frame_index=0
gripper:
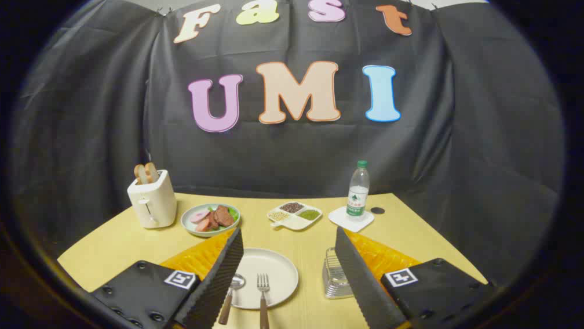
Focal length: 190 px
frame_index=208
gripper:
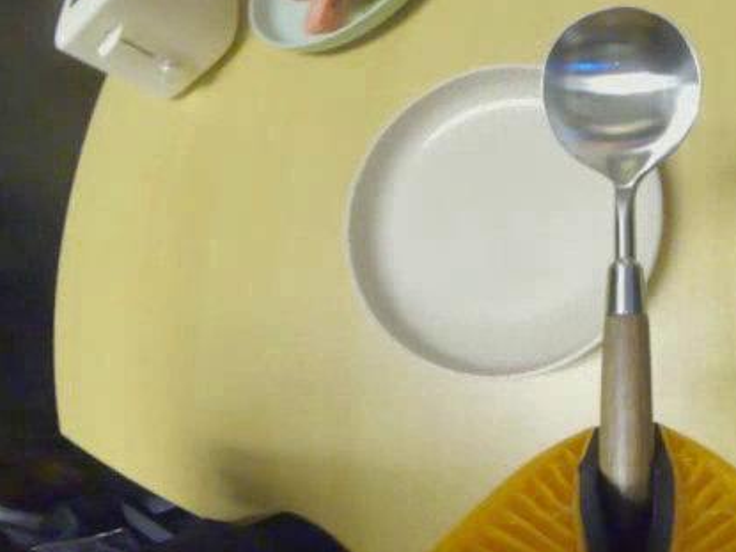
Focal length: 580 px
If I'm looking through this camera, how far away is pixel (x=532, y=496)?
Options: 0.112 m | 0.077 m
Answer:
0.112 m
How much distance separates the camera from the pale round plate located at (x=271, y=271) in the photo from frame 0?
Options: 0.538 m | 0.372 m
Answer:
0.372 m
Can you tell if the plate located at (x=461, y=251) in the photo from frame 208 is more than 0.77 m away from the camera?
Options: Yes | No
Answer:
No
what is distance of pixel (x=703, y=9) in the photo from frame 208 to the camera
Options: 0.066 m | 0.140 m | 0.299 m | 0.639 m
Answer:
0.299 m
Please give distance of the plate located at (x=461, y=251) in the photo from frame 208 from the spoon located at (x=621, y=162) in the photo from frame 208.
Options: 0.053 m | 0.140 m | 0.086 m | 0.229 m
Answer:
0.229 m
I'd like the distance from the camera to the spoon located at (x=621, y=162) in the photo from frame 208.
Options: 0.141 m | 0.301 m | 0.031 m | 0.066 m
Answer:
0.141 m
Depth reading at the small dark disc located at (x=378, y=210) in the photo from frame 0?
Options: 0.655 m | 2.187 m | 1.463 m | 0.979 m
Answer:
0.655 m
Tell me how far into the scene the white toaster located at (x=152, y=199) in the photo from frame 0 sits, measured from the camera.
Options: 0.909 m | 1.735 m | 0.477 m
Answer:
0.477 m
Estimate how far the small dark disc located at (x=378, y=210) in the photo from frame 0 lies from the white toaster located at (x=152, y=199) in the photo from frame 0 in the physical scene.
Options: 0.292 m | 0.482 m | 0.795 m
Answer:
0.795 m
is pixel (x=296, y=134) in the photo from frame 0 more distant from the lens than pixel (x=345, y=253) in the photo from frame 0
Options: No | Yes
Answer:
Yes
